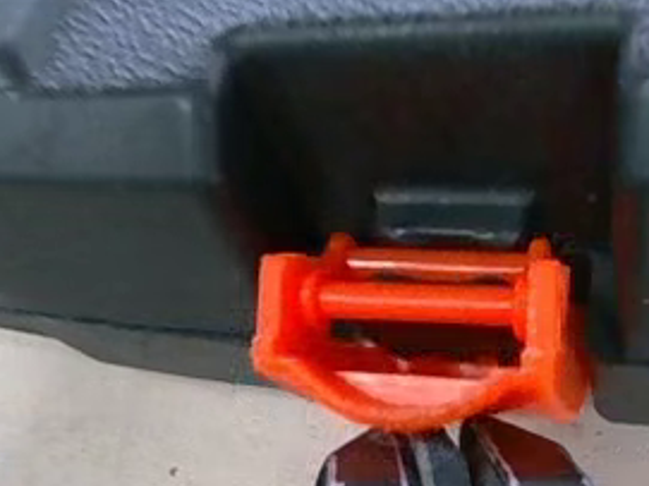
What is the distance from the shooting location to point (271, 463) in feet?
0.43

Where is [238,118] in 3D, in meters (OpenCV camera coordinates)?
(-0.008, -0.011, 0.090)

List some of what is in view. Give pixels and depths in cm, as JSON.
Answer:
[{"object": "small orange latch", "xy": [417, 329], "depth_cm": 9.1}]

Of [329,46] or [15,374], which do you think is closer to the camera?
[329,46]

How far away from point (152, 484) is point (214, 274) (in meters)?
0.05

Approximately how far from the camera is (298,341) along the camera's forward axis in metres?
0.09

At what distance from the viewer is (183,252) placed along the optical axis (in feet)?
0.32

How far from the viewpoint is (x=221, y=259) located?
98 millimetres

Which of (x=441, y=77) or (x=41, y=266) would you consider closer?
(x=441, y=77)

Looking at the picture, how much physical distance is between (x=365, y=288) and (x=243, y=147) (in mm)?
18

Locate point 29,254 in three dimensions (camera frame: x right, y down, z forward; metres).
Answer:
(-0.033, 0.002, 0.108)

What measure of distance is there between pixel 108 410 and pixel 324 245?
0.06 metres

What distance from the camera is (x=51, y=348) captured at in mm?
154

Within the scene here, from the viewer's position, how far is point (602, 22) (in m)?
0.08

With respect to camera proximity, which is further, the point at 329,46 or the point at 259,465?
the point at 259,465

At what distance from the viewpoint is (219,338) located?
11.5 centimetres

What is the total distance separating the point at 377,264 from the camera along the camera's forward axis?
0.10 metres

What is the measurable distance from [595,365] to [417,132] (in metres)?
0.03
